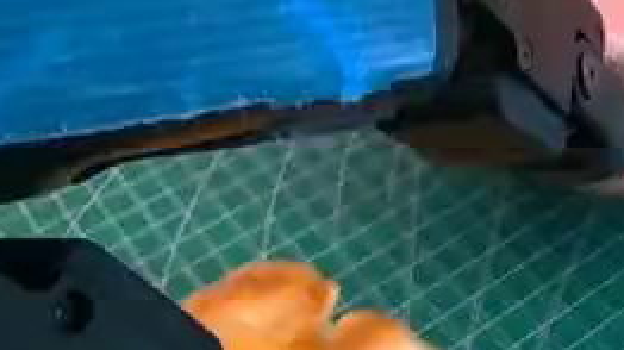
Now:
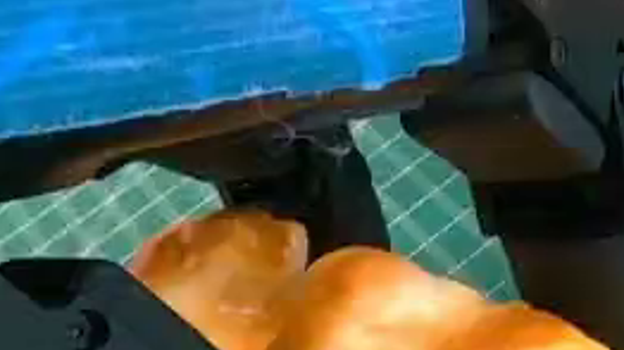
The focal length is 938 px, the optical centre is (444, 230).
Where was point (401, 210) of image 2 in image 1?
hidden
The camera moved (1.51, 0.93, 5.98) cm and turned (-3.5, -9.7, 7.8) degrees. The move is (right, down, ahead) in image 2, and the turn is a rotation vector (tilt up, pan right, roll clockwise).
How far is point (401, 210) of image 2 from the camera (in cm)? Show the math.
In image 1: hidden, so can't triangulate
Depth by eye ~ 21.0 cm
